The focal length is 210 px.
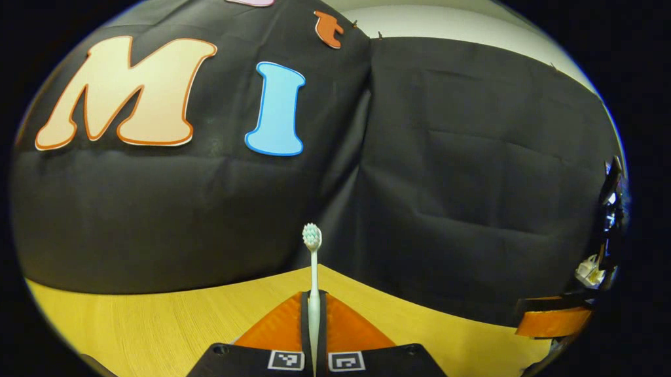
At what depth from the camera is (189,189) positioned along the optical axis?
12.45 inches

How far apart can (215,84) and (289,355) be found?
48.9 centimetres

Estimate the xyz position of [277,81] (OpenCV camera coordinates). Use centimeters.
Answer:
(-14.2, -32.4, 46.8)

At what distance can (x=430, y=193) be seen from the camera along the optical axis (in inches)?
26.44

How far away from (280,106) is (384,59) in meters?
0.65

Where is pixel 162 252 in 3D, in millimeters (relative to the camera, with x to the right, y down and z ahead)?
(-318, 126, 269)

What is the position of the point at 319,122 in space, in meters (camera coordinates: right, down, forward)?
(-0.045, -0.224, 0.593)

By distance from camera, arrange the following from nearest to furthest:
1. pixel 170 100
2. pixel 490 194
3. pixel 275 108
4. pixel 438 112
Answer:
1. pixel 170 100
2. pixel 275 108
3. pixel 490 194
4. pixel 438 112

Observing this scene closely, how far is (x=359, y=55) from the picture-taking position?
2.453 feet

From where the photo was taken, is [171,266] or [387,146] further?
[387,146]

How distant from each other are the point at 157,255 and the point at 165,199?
4.79 inches

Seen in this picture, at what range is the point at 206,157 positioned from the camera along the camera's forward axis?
1.117 ft

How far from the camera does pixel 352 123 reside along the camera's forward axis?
29.42 inches

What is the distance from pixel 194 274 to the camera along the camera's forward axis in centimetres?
31.9

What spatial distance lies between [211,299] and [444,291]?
74.5 cm

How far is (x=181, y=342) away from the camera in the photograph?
15.4 centimetres

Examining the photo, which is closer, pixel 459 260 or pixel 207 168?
pixel 207 168

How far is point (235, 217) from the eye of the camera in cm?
39.7

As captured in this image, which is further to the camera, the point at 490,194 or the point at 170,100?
the point at 490,194

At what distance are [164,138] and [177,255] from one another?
250mm

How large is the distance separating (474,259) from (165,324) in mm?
857

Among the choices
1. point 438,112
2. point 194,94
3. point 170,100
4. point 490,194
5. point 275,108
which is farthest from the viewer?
point 438,112

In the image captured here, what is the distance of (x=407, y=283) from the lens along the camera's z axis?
2.238ft
